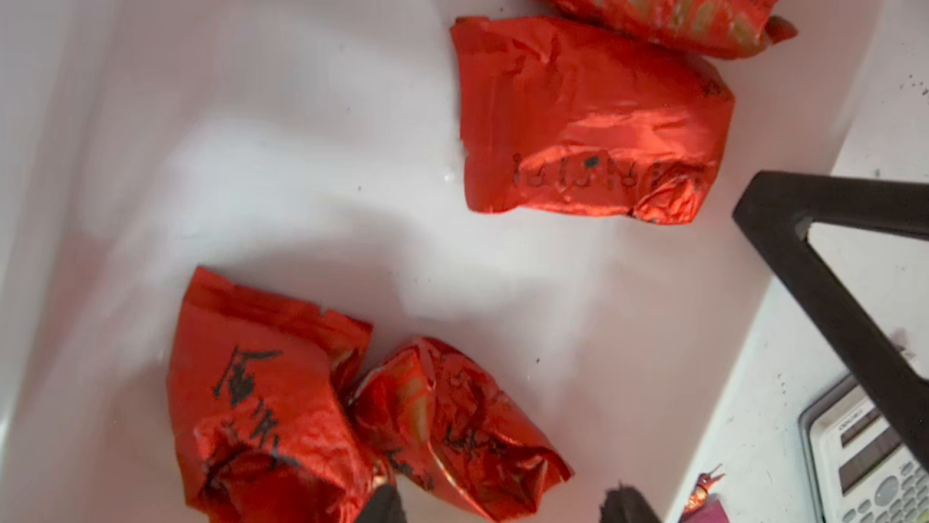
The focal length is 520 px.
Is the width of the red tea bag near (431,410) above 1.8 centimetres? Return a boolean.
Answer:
True
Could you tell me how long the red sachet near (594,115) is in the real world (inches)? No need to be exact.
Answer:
3
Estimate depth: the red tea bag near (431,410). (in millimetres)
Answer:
147
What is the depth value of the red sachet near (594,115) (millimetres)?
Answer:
144
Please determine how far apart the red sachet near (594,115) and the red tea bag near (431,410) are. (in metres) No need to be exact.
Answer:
0.09
